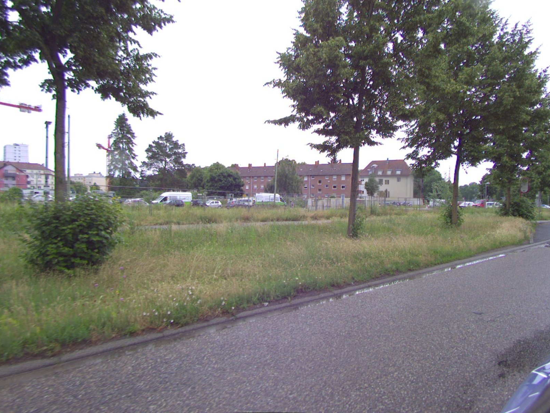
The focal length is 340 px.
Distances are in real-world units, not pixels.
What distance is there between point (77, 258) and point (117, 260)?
97cm

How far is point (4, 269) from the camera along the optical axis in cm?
703

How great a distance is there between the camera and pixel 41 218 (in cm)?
663

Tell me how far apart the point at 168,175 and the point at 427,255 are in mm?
74623

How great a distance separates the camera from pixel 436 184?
43.7 metres

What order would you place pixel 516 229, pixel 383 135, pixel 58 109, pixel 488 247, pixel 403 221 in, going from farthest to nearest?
pixel 403 221, pixel 516 229, pixel 383 135, pixel 488 247, pixel 58 109

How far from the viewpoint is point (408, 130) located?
2069 cm

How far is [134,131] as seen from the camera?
2885 inches

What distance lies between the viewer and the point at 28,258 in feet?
20.5

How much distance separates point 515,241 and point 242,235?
37.1 feet

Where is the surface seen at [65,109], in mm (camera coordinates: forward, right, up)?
(7138, -4441, 1966)

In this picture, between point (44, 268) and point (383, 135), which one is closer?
point (44, 268)

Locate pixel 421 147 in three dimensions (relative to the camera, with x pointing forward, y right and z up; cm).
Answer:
(2063, 882, 343)

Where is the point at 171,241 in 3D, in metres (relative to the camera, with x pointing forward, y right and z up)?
(10.80, -3.29, -1.08)

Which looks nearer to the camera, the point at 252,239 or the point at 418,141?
the point at 252,239

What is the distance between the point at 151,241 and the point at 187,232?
5.70 ft

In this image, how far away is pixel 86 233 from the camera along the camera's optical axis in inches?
268

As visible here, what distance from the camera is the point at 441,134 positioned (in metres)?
20.7

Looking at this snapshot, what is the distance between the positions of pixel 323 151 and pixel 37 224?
11649 millimetres

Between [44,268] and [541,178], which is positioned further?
[541,178]

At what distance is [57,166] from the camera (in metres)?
7.00

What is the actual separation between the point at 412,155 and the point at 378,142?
710cm

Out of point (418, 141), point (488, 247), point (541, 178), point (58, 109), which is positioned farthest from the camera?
point (541, 178)
